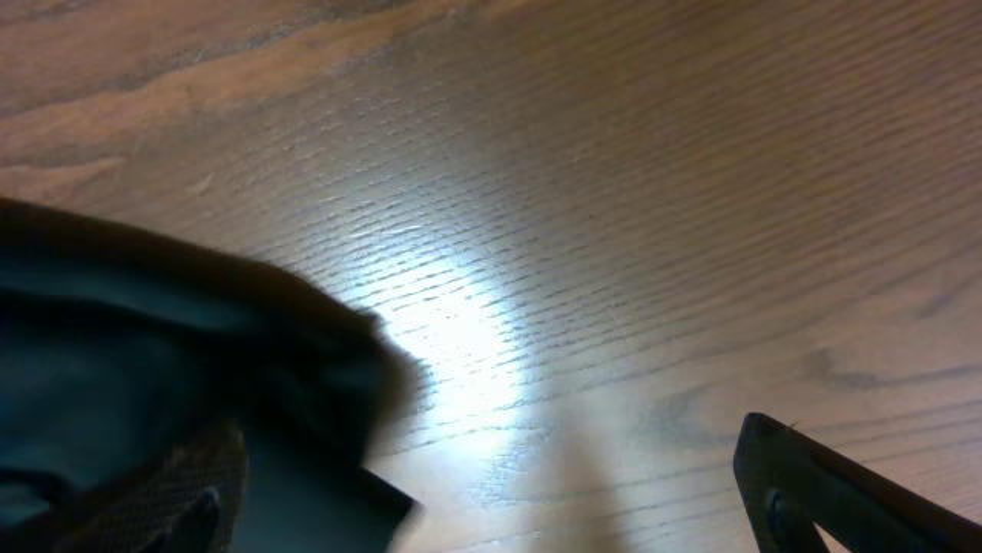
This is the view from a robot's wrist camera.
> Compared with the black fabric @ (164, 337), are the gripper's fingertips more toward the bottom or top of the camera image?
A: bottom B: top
A
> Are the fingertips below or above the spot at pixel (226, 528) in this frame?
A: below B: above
B
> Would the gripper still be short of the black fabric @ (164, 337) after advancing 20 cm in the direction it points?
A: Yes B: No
B
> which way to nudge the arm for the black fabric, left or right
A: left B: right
A
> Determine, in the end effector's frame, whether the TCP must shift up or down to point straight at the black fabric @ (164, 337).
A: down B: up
A
